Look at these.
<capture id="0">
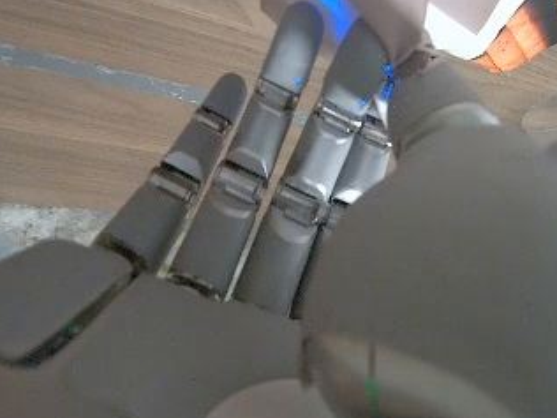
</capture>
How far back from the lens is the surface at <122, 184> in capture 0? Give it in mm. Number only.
445
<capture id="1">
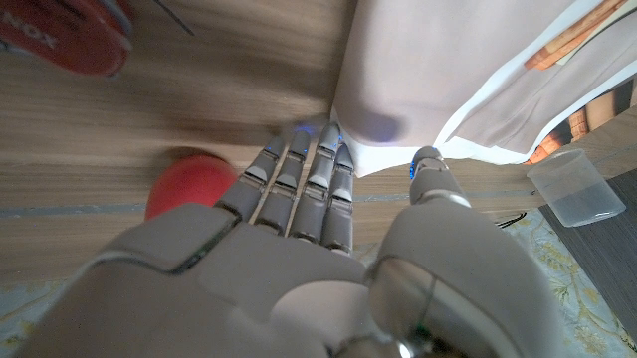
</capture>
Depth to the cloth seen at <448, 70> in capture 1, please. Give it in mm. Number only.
129
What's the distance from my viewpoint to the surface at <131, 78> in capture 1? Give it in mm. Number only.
125
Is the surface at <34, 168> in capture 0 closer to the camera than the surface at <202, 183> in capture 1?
no
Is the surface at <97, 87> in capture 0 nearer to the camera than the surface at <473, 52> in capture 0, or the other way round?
surface at <473, 52> in capture 0
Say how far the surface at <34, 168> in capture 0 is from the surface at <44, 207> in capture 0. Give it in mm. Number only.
98
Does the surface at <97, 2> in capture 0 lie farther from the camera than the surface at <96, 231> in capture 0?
no
